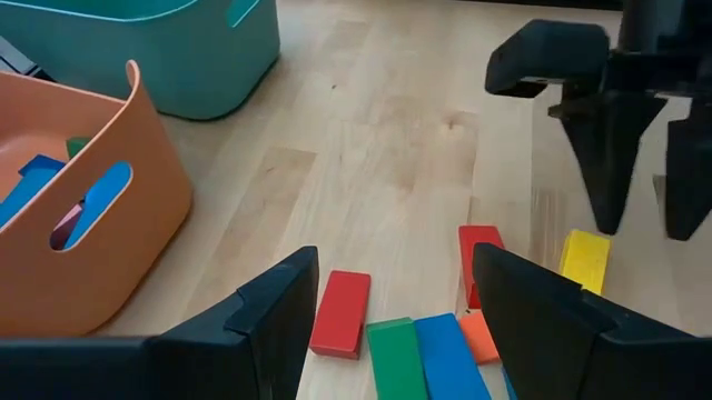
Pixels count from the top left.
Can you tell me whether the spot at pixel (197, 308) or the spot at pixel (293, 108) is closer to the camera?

the spot at pixel (197, 308)

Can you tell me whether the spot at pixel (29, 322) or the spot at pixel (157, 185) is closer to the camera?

the spot at pixel (29, 322)

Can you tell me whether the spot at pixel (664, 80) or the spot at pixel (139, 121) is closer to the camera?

the spot at pixel (664, 80)

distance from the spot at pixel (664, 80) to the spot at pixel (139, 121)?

29.1 cm

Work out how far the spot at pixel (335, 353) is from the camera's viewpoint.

22.4 cm

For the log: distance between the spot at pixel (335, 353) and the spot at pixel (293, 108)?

24.5 cm

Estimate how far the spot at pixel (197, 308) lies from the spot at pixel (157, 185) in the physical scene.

9.2 cm

